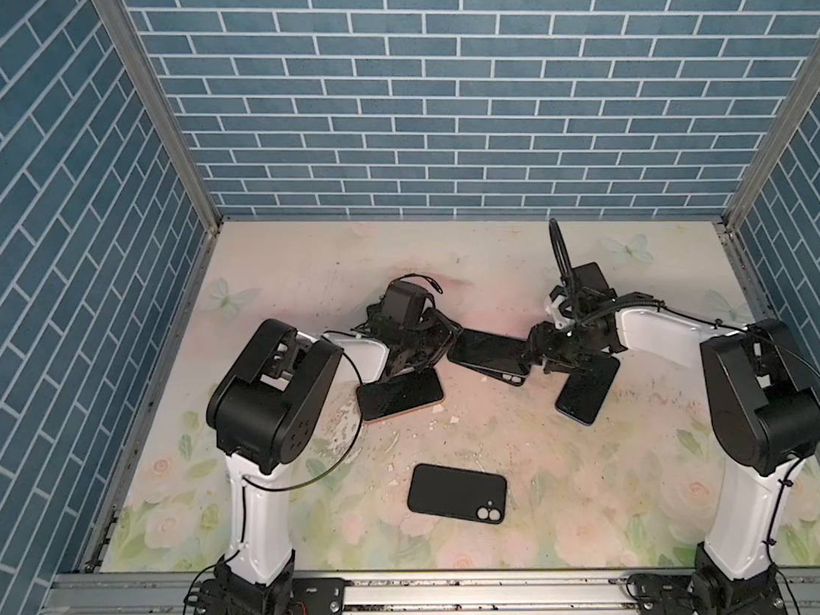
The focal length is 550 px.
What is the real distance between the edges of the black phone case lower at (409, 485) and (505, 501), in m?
0.153
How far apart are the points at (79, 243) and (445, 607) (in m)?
0.754
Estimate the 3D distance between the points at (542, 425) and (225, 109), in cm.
82.9
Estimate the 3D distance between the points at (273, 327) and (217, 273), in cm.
63.6
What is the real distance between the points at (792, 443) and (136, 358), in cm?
100.1
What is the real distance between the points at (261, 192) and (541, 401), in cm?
74.9
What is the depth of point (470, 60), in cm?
97.5
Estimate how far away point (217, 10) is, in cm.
90.9
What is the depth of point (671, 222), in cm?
126.9
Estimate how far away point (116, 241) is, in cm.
91.9
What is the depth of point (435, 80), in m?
1.006
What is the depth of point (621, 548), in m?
0.811
